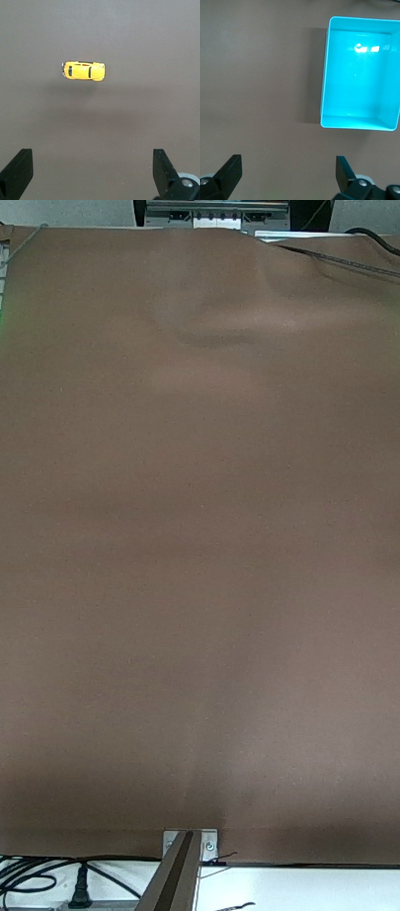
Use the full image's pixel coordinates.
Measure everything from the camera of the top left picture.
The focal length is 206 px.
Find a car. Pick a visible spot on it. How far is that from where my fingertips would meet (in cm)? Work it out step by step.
Where the fingertips would meet: at (93, 152), depth ≈ 16.4 cm
Car: at (83, 71), depth ≈ 51.8 cm
Ahead = object depth - fingertip depth = 51.8 - 16.4 = 35.4 cm
Right of the fingertips ≈ -4.8 cm
Down from the fingertips ≈ -7.3 cm
Straight-line distance = √(ahead² + right² + down²) = √(35.4² + (-4.8)² + (-7.3)²) = 36.5 cm
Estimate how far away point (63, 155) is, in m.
0.591
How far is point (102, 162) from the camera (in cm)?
59.5
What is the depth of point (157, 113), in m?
0.574
